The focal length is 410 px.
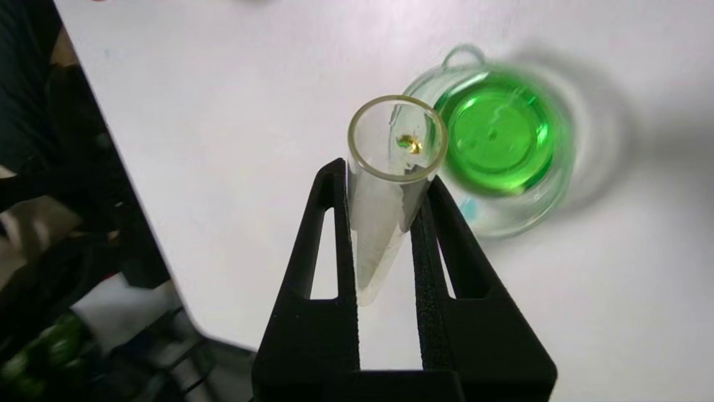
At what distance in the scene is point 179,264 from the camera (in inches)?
19.18

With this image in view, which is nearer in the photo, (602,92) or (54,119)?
(602,92)

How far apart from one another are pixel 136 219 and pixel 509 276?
1254 mm

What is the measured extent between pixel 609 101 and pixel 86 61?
0.489m

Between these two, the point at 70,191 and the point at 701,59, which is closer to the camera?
the point at 701,59

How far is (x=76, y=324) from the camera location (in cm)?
178.7

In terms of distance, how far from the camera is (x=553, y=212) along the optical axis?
0.226m

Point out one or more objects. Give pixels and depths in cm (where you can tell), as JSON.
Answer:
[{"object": "clear test tube", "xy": [386, 216]}, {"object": "container", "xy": [511, 223], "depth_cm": 24.2}]

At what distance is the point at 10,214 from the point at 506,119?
1123 mm

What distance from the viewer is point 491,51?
0.210 metres

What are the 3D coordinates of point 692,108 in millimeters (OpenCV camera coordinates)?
(146, -40, 178)

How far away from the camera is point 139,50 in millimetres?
368

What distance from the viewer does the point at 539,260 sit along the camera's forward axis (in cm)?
24.2

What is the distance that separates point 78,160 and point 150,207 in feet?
2.427

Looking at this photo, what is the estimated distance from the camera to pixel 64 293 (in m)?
1.072

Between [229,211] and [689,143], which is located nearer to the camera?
[689,143]

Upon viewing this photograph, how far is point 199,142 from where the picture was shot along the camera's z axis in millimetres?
373

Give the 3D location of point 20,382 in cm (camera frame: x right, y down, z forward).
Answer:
(-133.7, 72.2, 157.0)
